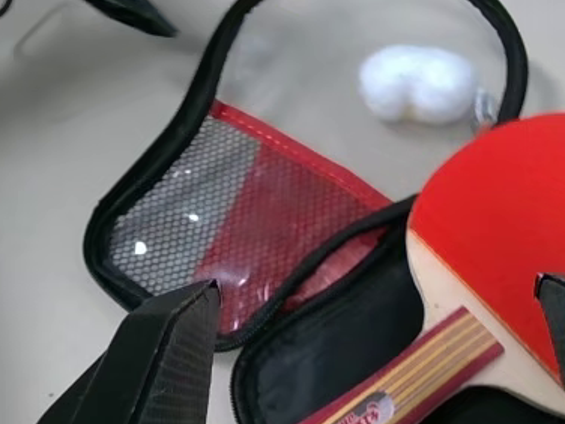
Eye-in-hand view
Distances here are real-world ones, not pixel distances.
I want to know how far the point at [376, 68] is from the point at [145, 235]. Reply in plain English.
Best guess: 150 millimeters.

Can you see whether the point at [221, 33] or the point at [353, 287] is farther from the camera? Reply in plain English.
The more distant is the point at [221, 33].

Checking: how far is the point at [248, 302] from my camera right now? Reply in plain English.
Estimated at 272 millimeters.

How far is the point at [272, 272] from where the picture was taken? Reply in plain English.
It's 279 millimeters away.

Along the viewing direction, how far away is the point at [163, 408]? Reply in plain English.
Close to 71 millimeters.

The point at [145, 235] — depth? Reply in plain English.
I'd estimate 299 millimeters.

